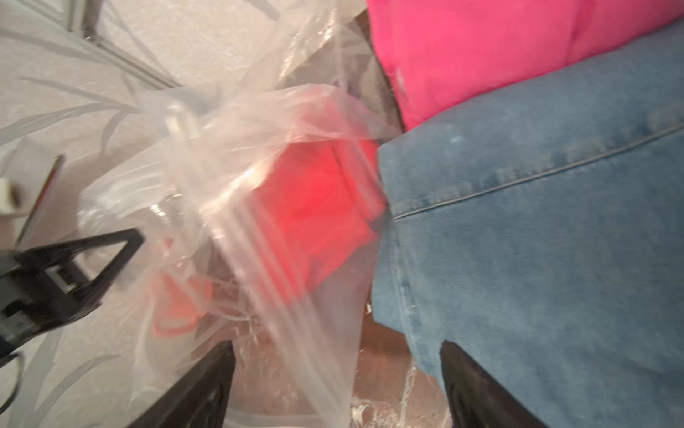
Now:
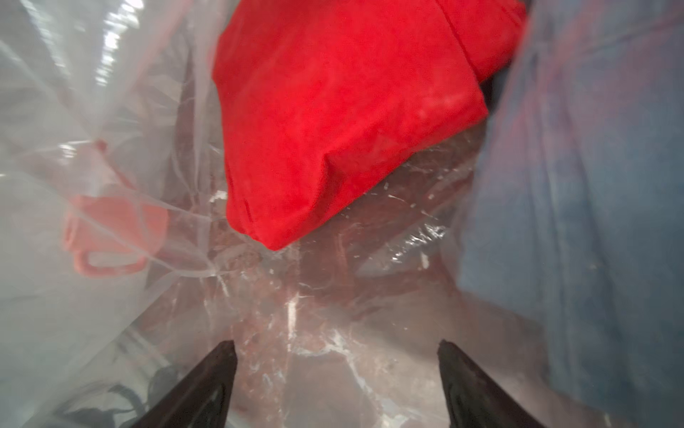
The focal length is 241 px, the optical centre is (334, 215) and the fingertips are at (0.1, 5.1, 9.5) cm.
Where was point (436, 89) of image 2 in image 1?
[352, 226]
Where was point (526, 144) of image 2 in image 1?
[388, 251]
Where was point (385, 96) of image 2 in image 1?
[333, 228]
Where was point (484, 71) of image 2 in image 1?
[369, 220]
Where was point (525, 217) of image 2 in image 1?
[390, 284]
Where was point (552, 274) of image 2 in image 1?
[401, 310]
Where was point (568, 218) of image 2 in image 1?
[404, 286]
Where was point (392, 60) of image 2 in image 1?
[334, 211]
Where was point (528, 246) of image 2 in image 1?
[393, 298]
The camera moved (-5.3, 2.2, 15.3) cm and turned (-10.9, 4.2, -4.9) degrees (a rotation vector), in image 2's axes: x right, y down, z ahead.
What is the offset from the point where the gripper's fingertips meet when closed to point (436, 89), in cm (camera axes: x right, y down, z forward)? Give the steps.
In image 1: (352, 226)
Lens distortion: small
Without the rotation = (352, 226) rotated by (10.9, -4.2, 4.9) degrees = (335, 181)
Shift in x = 335 - 436 = -101 px
Pixels from centre = 335 - 334 = 1 px
Depth = (focal length * move right - pixels from centre * move ahead) / shift = (241 * (-5.3) - 1 * 15.3) / (-101) = (-1277.3 - 15.3) / (-101) = -1292.6 / (-101) = 12.8 cm
Right of the camera ~ 5.5 cm
Down from the camera ~ -6.3 cm
From the fingertips = (right, down, depth) - fingertips = (5.5, -6.3, 12.8) - (0.1, 5.1, 9.5) = (5.4, -11.4, 3.3) cm
Would closing now pinch that exact spot? no
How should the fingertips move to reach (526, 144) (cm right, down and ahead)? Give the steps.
In image 1: (388, 251)
Lens distortion: small
Without the rotation = (388, 251) rotated by (10.9, -4.2, 4.9) degrees = (368, 208)
Shift in x = 368 - 526 = -158 px
Pixels from centre = 368 - 334 = 34 px
Depth = (focal length * move right - pixels from centre * move ahead) / shift = (241 * (-5.3) - 34 * 15.3) / (-158) = (-1277.3 - 520.2) / (-158) = -1797.5 / (-158) = 11.4 cm
Right of the camera ~ 9.2 cm
Down from the camera ~ -3.1 cm
From the fingertips = (right, down, depth) - fingertips = (9.2, -3.1, 11.4) - (0.1, 5.1, 9.5) = (9.1, -8.2, 1.9) cm
Would closing now pinch that exact spot? no
